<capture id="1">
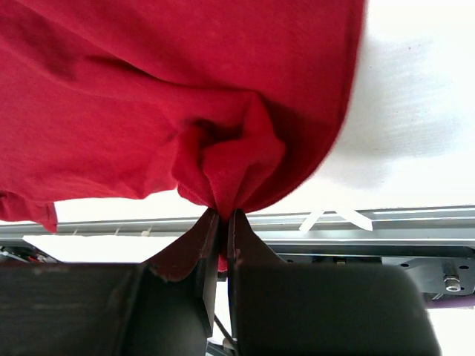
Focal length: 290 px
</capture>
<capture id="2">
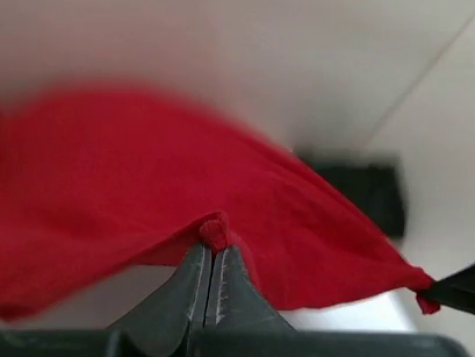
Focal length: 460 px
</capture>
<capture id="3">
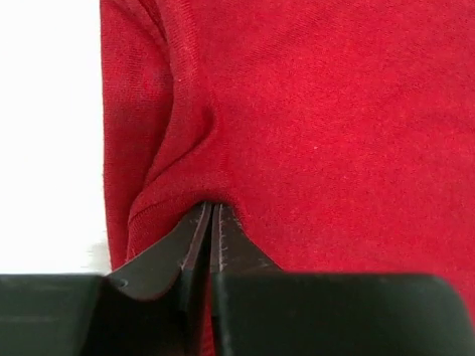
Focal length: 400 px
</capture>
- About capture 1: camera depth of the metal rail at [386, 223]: 23.8cm
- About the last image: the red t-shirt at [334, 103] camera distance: 15.5cm
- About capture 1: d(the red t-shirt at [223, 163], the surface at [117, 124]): 10.4cm
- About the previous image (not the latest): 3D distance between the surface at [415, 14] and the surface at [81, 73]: 57.1cm
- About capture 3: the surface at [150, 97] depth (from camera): 13.4cm
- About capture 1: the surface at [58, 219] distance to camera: 38.7cm
